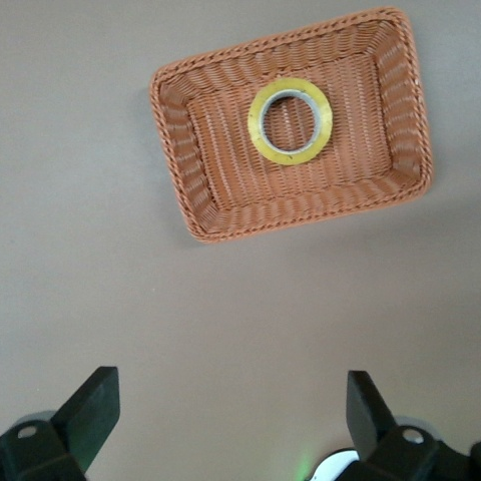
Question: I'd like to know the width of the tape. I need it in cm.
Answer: 11.2

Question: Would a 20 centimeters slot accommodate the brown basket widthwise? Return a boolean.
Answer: False

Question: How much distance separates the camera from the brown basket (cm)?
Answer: 54.0

